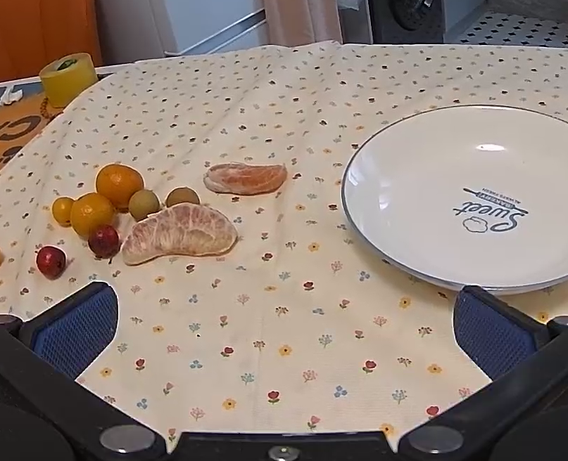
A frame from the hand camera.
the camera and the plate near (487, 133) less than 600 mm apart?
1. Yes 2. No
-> 1
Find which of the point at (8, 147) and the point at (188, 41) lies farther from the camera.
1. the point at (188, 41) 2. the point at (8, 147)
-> 1
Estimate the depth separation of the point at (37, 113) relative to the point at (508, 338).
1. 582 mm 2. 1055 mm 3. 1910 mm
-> 1
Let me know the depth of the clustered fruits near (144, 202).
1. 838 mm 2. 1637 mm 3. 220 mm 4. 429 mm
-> 4
